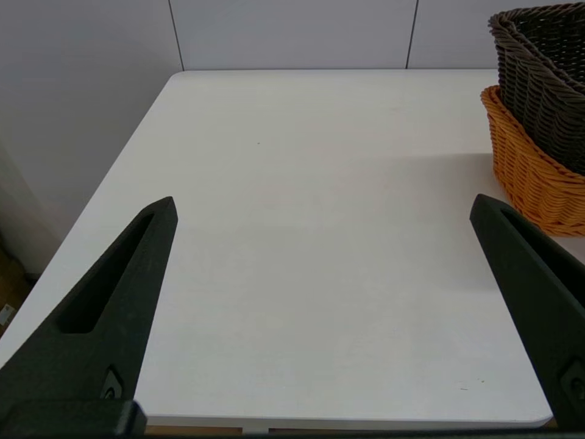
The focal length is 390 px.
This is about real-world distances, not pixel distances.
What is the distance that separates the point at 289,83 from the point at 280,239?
0.357 metres

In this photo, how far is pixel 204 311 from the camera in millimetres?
328

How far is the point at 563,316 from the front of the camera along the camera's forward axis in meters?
0.080

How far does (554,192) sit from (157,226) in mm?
344

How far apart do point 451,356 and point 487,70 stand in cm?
57.8

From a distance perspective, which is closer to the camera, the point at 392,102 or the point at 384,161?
the point at 384,161

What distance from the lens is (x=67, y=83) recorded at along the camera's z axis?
0.705 m

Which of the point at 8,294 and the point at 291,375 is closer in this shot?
the point at 291,375

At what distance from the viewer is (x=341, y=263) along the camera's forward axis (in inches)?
14.32

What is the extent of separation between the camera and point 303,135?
529 millimetres

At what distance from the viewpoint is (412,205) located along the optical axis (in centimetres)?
42.4

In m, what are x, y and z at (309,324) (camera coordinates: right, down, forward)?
(0.014, 0.085, 0.317)

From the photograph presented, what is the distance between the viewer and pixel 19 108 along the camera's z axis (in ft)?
2.428

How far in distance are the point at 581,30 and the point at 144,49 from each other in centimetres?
61.7

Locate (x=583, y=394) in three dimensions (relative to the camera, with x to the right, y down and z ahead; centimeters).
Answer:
(5.7, 3.4, 7.4)

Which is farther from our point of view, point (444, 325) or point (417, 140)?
point (417, 140)

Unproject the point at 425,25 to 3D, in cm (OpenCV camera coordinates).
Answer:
(21.7, -31.5, 63.4)

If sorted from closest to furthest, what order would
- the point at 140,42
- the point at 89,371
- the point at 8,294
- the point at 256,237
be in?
1. the point at 89,371
2. the point at 256,237
3. the point at 140,42
4. the point at 8,294

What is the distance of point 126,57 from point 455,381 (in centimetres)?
68.3

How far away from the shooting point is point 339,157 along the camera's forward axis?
49.2cm

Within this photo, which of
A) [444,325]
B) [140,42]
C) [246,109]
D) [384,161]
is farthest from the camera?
[140,42]

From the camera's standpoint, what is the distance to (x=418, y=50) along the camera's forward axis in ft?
2.175

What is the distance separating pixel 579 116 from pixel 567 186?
0.187 feet
